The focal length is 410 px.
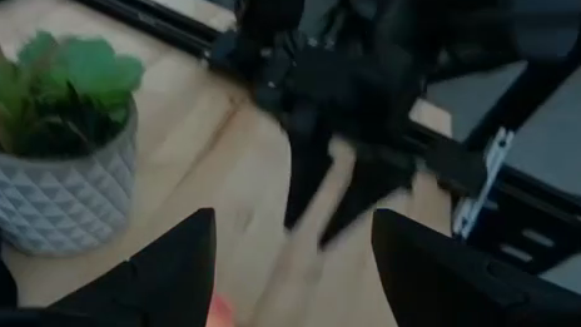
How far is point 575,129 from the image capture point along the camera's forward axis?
11.026 ft

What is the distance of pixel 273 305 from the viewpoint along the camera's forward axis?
404 mm

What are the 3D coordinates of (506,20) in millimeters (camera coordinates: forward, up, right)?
(226, 77, 116)

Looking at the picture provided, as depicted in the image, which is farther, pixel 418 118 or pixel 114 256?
pixel 418 118

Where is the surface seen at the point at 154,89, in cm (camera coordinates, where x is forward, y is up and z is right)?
(56.5, 10.5, -19.5)

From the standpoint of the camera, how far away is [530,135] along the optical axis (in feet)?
9.92

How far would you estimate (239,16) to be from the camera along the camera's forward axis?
566 millimetres

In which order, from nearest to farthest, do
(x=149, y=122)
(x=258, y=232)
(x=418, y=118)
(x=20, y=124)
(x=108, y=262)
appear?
1. (x=20, y=124)
2. (x=108, y=262)
3. (x=258, y=232)
4. (x=149, y=122)
5. (x=418, y=118)

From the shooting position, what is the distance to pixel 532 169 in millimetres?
2695

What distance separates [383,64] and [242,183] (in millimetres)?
276

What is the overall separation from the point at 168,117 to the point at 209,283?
0.47m

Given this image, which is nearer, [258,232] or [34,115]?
[34,115]

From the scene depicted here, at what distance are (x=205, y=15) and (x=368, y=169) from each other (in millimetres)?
592

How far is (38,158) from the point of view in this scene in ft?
0.91

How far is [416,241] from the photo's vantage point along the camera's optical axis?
0.09 metres

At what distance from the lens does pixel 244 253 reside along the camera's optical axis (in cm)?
43.4

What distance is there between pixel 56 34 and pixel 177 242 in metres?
0.63

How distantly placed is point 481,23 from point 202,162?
356mm

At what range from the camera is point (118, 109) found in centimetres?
30.5

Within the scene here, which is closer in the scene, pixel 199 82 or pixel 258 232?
pixel 258 232

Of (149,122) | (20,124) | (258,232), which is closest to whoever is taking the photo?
(20,124)

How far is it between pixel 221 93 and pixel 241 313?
13.56 inches

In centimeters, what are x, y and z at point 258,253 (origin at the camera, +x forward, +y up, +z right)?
(44.0, -9.8, -3.6)
